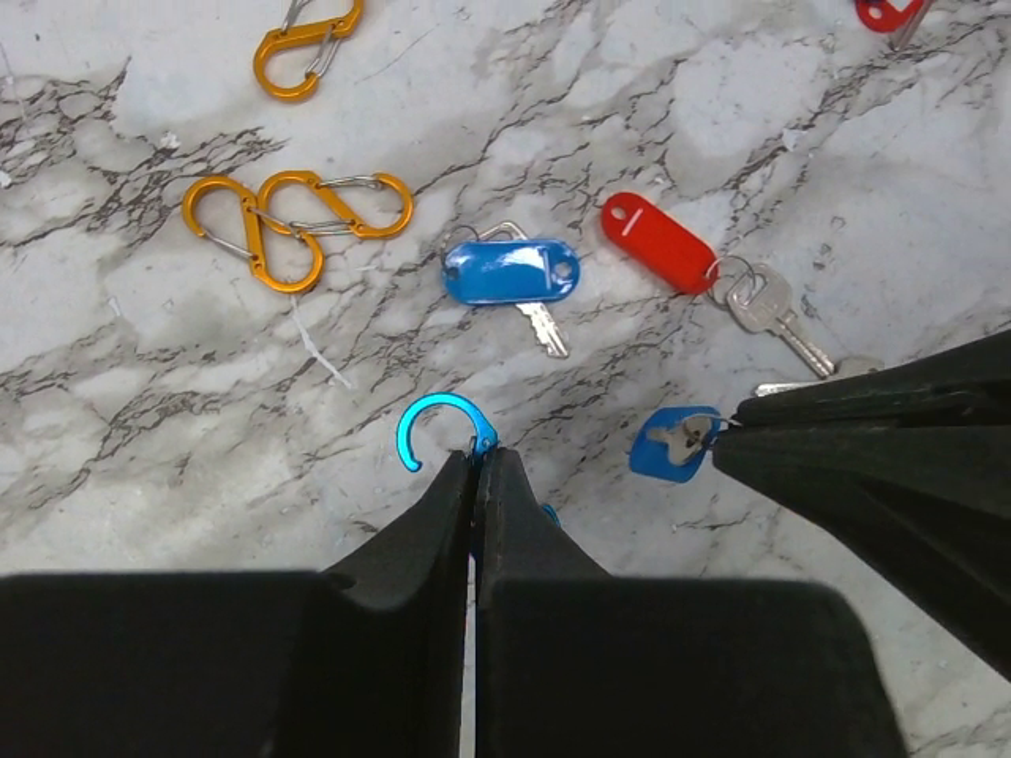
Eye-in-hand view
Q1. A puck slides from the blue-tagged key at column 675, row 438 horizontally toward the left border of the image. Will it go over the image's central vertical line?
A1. Yes.

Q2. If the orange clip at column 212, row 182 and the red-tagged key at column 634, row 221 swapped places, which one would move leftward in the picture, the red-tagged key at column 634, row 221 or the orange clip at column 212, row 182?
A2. The red-tagged key.

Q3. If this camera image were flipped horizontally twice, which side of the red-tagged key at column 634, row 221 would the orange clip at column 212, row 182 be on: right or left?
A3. Left.

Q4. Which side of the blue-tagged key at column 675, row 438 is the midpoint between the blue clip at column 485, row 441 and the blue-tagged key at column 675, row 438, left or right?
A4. Left.

